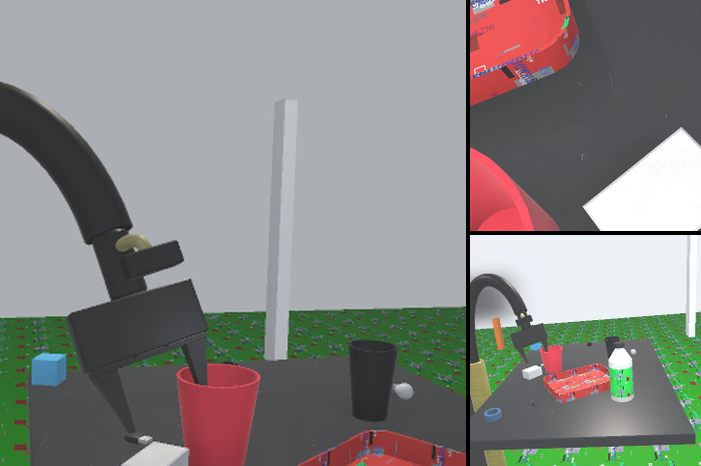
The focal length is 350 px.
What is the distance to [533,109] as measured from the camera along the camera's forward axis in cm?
23.0

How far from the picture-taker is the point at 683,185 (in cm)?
16.5

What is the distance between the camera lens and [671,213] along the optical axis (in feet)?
0.532

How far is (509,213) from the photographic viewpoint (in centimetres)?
20.5

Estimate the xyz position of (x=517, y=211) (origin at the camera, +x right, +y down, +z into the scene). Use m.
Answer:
(-0.040, 0.057, 0.204)

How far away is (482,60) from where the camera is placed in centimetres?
24.7

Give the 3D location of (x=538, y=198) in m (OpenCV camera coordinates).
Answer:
(-0.028, 0.050, 0.209)

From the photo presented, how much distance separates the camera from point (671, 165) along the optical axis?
0.555 feet

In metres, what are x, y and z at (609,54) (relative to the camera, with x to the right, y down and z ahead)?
(0.016, -0.040, 0.233)

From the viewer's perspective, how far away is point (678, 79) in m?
0.218

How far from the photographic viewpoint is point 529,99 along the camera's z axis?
0.233m

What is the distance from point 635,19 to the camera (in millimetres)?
238

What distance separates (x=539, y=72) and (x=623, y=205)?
4.16 inches
